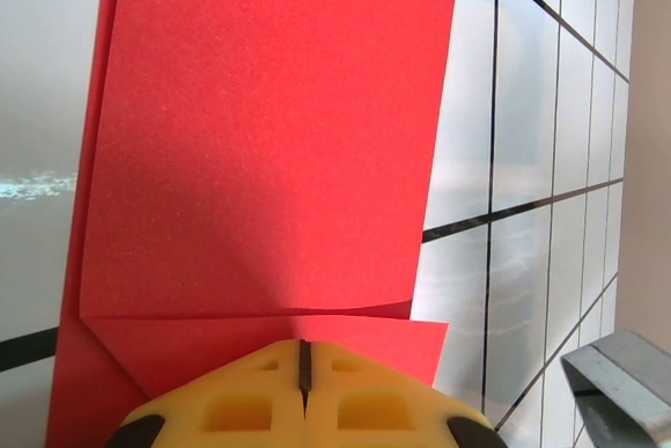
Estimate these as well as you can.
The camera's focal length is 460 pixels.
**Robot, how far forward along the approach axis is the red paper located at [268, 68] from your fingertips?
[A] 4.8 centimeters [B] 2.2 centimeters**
[B] 2.2 centimeters

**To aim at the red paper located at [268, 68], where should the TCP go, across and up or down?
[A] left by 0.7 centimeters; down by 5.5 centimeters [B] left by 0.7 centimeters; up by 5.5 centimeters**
[B] left by 0.7 centimeters; up by 5.5 centimeters

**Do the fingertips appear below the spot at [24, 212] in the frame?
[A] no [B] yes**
[B] yes

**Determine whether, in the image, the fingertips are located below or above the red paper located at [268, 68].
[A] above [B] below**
[B] below

